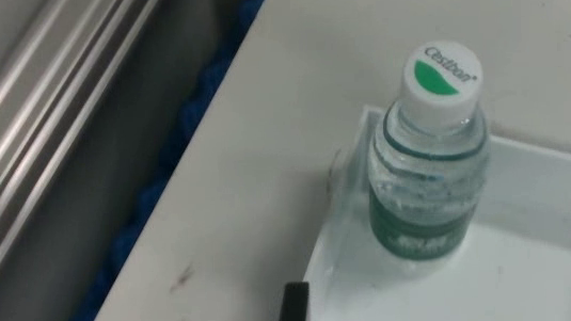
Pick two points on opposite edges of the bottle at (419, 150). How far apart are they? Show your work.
Real size ≈ 5.8 cm
Endpoints: (369, 150), (488, 150)
Apparent size = 488 − 369 = 119 px
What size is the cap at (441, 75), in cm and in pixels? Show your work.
Real size ≈ 3.6 cm
Endpoints: (441, 41), (441, 127)
Apparent size = 127 − 41 = 86 px
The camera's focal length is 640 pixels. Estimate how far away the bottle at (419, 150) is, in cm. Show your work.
Depth = focal length × real size / apparent size = 640 × 5.8 / 119 = 31.2 cm
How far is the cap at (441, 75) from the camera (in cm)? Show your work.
Depth = focal length × real size / apparent size = 640 × 3.6 / 86 = 26.8 cm
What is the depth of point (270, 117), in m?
0.471
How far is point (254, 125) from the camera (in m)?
0.469
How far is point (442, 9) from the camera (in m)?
0.505
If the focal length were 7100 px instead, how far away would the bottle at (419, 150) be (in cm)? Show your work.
Depth = focal length × real size / apparent size = 7100 × 5.8 / 119 = 346.1 cm
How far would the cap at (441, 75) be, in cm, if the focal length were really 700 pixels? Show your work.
Depth = focal length × real size / apparent size = 700 × 3.6 / 86 = 29.3 cm
